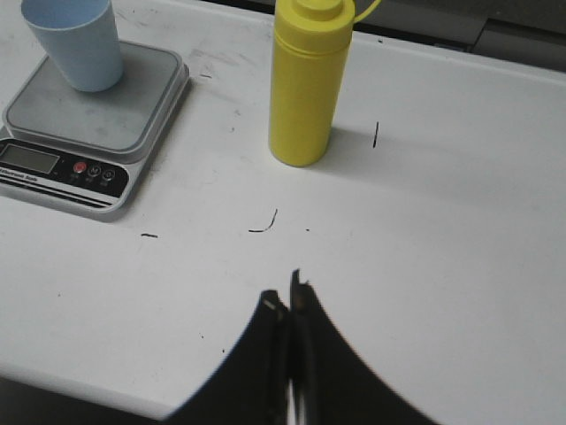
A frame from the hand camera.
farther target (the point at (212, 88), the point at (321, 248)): the point at (212, 88)
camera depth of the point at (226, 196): 43 cm
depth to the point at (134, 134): 42 cm
